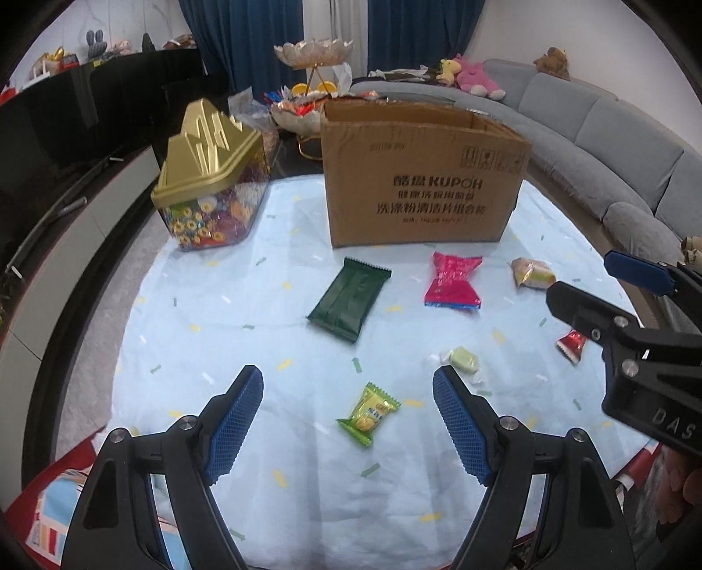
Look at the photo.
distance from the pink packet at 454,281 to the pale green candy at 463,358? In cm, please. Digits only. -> 7.8
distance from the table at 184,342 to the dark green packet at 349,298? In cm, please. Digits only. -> 17.5
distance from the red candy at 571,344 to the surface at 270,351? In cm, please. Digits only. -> 30.2
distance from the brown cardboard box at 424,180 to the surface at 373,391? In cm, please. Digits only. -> 20.7
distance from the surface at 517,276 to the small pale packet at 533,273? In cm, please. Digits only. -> 2.1
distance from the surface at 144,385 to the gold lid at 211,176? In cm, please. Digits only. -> 23.9
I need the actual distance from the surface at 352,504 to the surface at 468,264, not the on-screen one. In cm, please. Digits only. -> 24.2
